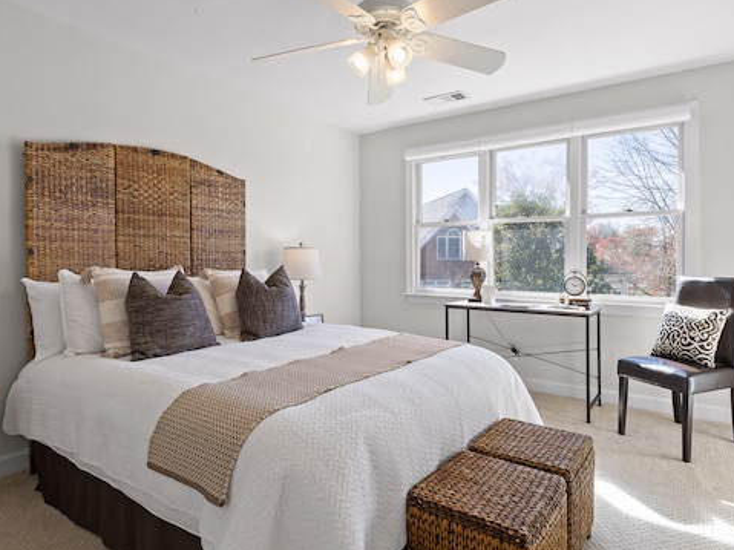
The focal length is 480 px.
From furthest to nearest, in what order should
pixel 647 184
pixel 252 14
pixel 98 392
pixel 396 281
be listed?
pixel 396 281, pixel 647 184, pixel 252 14, pixel 98 392

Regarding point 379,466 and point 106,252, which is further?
point 106,252

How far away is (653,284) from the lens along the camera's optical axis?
3648 millimetres

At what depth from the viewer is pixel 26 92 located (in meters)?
2.79

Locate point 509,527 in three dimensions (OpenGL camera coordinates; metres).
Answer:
(0.41, -0.72, -1.38)

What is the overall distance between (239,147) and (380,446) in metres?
3.08

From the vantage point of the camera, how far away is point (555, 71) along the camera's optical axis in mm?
3414

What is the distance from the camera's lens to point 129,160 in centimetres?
317

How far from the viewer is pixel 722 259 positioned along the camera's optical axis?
3311 millimetres

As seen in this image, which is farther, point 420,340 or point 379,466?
point 420,340

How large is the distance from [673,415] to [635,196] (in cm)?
166

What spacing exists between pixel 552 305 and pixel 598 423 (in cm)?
97

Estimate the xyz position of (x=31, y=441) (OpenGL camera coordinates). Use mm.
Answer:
(-1763, -876, -2647)

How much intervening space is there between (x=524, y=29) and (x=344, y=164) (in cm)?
259

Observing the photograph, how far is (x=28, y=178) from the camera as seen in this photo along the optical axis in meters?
2.75

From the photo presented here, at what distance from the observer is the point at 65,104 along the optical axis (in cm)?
294

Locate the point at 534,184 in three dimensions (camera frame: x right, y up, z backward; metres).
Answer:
(1.50, 0.81, -4.22)

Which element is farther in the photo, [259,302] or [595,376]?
[595,376]

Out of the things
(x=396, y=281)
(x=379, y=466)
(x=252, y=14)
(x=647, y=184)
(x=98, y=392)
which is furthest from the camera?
(x=396, y=281)

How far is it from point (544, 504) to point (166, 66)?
350 centimetres

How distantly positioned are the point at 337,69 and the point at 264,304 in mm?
1774

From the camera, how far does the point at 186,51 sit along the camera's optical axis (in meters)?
3.20

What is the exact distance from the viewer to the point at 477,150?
445 cm
